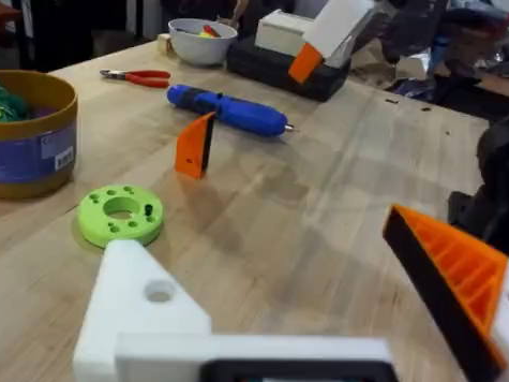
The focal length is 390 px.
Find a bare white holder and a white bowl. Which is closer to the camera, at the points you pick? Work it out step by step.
Bare white holder: pixel (136, 311), depth ≈ 12.5 cm
White bowl: pixel (201, 41), depth ≈ 80.3 cm
Depths: 12.5 < 80.3
Closer: bare white holder
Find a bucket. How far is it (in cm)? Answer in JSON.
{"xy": [9, 130], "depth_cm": 36.5}
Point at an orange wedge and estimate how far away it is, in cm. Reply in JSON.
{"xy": [452, 274], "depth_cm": 16.2}
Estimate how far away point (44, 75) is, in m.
0.47
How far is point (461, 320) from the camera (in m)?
0.14
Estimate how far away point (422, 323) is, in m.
0.36
